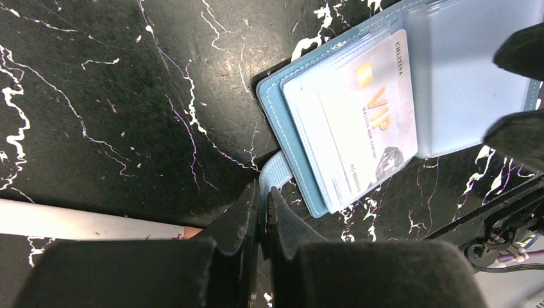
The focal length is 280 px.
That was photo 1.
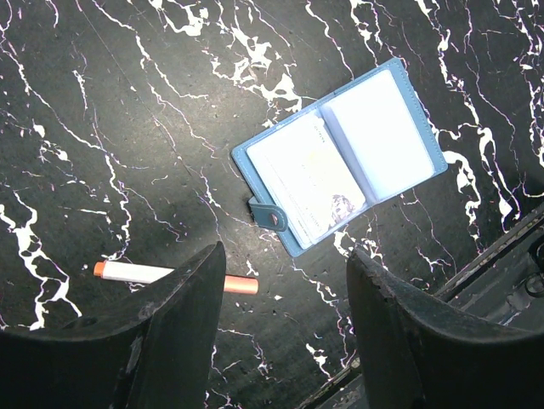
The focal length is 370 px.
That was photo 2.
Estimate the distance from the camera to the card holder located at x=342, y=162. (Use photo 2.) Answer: around 0.306 metres
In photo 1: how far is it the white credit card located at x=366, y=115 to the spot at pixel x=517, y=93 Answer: around 0.097 metres
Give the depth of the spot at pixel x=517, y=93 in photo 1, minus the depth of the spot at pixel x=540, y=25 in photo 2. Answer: -0.198 metres
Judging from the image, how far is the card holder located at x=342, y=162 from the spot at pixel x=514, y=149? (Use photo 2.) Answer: around 0.199 metres
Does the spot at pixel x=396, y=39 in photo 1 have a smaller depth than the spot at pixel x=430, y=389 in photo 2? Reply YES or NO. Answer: NO
